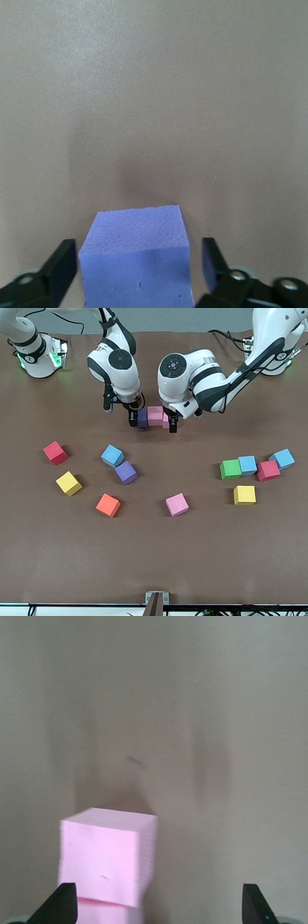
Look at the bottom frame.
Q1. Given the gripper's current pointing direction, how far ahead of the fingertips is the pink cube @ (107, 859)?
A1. 4.7 cm

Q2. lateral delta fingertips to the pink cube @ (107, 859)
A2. 4.2 cm to the left

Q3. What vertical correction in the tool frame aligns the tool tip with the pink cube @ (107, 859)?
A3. 0.8 cm up

